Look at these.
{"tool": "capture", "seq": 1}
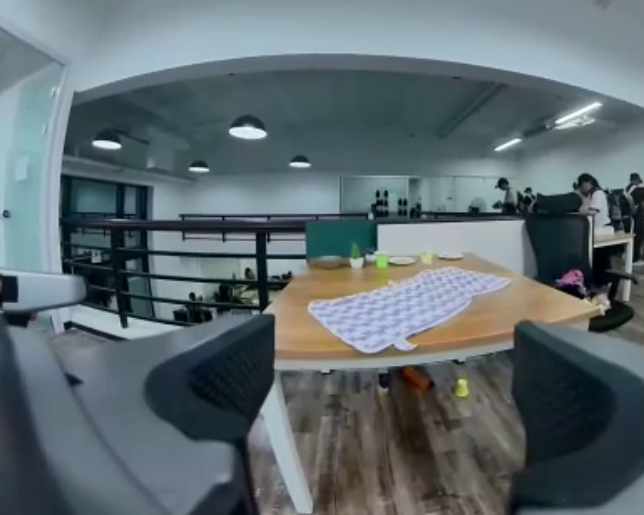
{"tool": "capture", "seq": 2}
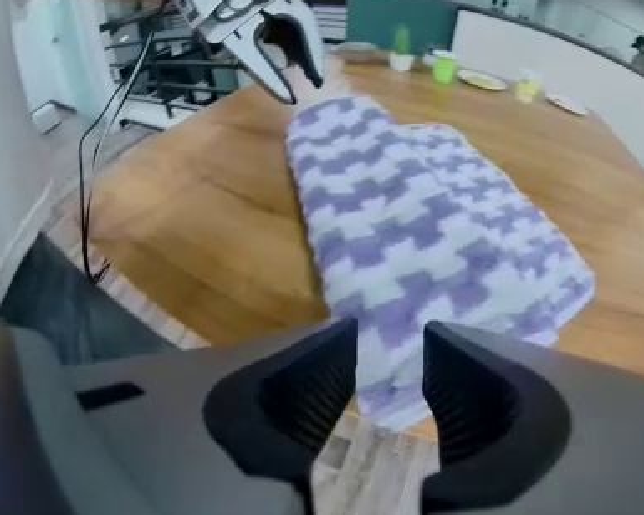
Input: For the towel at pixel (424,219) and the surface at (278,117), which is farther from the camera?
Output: the surface at (278,117)
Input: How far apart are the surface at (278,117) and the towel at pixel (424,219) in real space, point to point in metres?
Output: 0.33 m
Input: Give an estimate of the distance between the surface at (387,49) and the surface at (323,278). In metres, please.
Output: 0.96 m
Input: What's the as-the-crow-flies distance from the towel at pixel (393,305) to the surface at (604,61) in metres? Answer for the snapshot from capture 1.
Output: 3.18 m
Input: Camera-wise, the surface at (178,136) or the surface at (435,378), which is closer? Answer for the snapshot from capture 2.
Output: the surface at (435,378)
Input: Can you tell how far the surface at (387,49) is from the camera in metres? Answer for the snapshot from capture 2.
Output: 0.71 m
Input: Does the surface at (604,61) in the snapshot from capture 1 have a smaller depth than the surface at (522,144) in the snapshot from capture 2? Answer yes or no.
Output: no
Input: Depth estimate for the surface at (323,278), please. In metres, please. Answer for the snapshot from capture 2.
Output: 0.21 m
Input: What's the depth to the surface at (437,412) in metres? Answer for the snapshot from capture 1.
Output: 1.23 m
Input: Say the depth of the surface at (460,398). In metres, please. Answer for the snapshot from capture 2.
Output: 0.08 m
